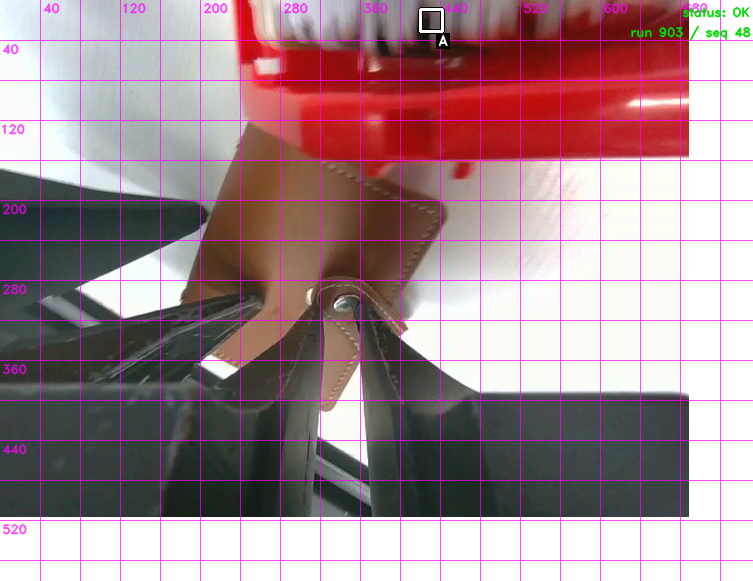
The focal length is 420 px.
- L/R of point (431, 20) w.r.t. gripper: Right.
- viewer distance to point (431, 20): 3 inches.
